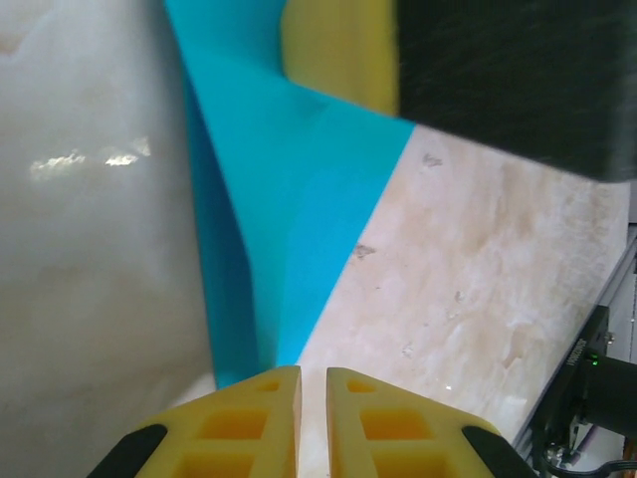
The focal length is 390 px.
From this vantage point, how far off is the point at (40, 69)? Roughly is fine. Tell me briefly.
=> Depth: 70mm.
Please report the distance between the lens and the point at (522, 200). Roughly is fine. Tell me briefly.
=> About 236mm from the camera.
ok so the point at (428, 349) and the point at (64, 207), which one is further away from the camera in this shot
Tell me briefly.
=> Farther: the point at (428, 349)
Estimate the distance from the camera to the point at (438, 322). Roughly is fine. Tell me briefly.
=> 181mm or so.
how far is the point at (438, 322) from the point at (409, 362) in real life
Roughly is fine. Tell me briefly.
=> Roughly 26mm.
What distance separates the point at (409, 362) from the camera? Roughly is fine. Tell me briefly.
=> Its depth is about 168mm.
